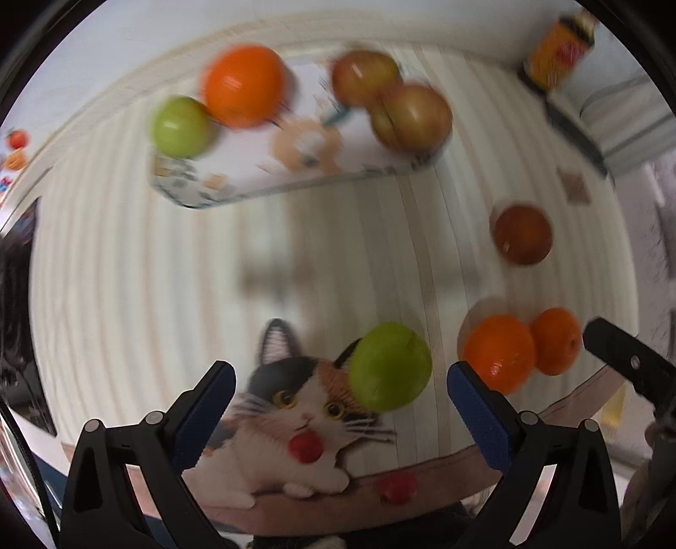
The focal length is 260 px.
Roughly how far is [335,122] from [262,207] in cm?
10.3

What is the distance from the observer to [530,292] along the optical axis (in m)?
0.20

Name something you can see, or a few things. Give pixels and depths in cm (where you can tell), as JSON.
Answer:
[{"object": "printed cat", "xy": [296, 414], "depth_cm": 18.6}, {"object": "patterned tray", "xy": [297, 151], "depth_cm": 19.7}, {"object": "orange carton", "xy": [558, 49]}, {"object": "dark red fruit", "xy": [523, 240], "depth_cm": 16.3}, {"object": "green apple", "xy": [180, 127], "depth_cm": 14.8}]

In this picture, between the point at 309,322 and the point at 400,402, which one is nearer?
the point at 400,402

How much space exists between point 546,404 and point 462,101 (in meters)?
0.36

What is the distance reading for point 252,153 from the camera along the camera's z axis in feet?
0.64

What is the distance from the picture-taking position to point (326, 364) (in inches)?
7.52

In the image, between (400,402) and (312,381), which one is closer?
(400,402)

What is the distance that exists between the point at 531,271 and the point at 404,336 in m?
0.17

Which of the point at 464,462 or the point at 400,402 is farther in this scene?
the point at 464,462

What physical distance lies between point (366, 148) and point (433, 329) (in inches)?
6.34

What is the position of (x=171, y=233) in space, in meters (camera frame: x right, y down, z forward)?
(-0.150, -0.048, 0.193)

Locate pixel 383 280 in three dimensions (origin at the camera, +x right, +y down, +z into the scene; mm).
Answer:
(34, -5, 198)

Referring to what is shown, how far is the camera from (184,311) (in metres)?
0.19

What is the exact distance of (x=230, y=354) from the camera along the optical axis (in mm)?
188

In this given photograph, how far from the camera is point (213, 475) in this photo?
0.18 m

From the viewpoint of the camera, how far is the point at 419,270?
20.0 centimetres

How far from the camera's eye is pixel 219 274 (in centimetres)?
19.3
